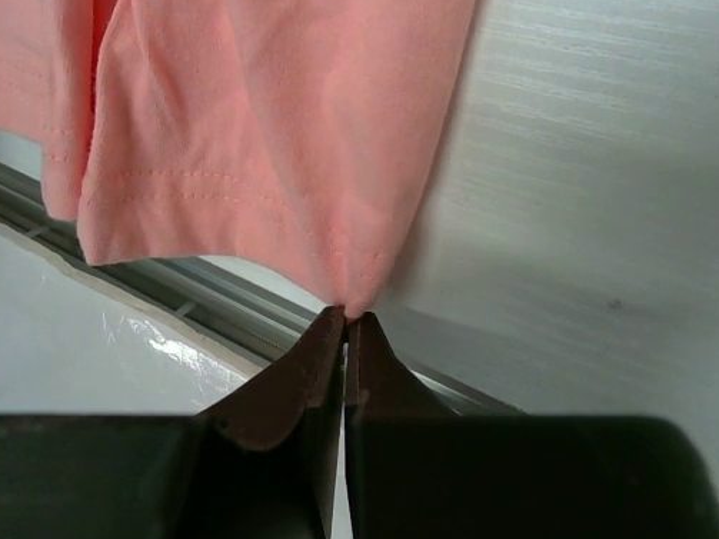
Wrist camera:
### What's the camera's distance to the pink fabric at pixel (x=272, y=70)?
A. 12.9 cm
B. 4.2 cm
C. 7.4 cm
A

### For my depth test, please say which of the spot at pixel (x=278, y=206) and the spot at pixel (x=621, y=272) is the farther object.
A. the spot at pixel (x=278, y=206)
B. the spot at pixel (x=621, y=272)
A

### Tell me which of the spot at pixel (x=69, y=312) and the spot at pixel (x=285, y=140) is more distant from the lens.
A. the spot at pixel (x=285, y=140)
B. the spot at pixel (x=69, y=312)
B

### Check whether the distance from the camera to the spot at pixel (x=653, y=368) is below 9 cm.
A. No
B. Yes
A

